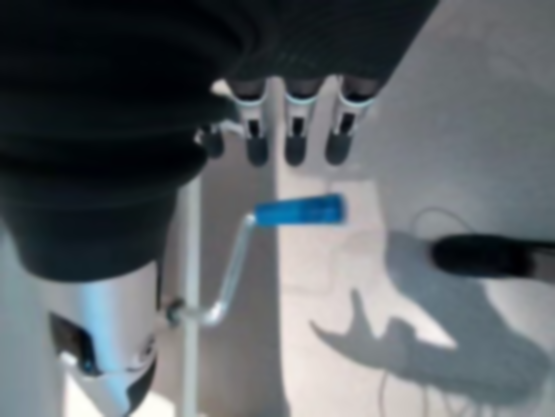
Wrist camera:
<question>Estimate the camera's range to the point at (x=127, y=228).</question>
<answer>About 8.8 cm</answer>
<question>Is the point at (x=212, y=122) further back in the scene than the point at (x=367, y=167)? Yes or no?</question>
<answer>No</answer>
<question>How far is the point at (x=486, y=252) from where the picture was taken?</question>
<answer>About 45.8 cm</answer>
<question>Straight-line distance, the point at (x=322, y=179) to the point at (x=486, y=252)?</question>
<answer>About 33.0 cm</answer>
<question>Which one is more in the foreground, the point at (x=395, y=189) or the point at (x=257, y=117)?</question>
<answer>The point at (x=257, y=117)</answer>
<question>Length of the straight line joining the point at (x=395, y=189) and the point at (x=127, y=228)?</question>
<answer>About 56.7 cm</answer>
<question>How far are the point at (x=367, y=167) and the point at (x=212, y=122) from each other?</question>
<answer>About 57.0 cm</answer>
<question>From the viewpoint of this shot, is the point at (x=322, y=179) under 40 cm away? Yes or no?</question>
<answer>No</answer>
